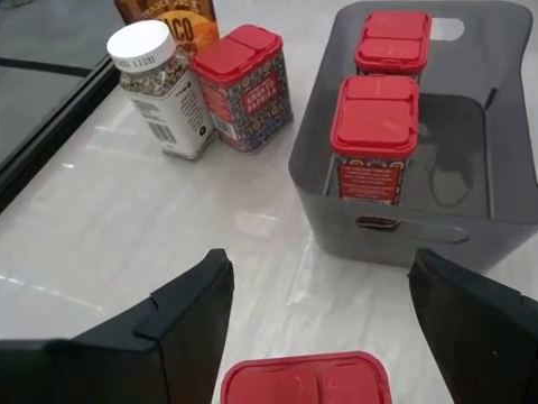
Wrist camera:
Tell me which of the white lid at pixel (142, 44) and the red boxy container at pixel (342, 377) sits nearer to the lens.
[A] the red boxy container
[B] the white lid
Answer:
A
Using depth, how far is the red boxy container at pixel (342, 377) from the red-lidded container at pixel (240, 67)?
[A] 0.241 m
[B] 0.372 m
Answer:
A
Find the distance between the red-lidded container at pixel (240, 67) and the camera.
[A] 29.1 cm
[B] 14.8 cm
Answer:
A
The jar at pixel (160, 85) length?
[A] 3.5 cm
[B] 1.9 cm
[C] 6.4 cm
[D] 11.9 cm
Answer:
D
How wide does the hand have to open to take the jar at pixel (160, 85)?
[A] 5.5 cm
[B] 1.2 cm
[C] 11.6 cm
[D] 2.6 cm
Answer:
A
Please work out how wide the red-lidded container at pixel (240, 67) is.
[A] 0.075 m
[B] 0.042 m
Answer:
A
